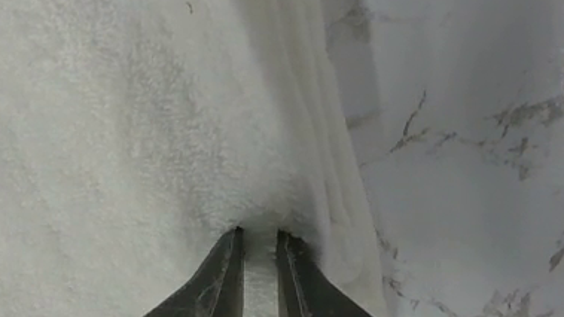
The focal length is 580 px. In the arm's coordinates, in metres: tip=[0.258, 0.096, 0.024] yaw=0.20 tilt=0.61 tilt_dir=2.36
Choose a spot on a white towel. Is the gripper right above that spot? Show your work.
White towel: at (63, 76)
Spot straight below the gripper: (271, 233)
Gap right in the image ≈ -0.063 m
Gap up in the image ≈ 0.038 m
Image right, in the arm's axes = (cos(yaw), sin(yaw)) = (cos(0.20), sin(0.20)) = (0.980, 0.199)
Image up, in the arm's axes = (-sin(yaw), cos(yaw)) = (-0.199, 0.980)
Move = gap right × image right + gap up × image up = -0.063 × (0.980, 0.199) + 0.038 × (-0.199, 0.980) = (-0.069, 0.025) m
New position = tip + move = (0.258, 0.096) + (-0.069, 0.025) = (0.189, 0.121) m
Length of the move = √((-0.069)² + 0.025²) = 0.073 m
Lined up (within 0.02 m)? 0.073 ≥ 0.02, so no
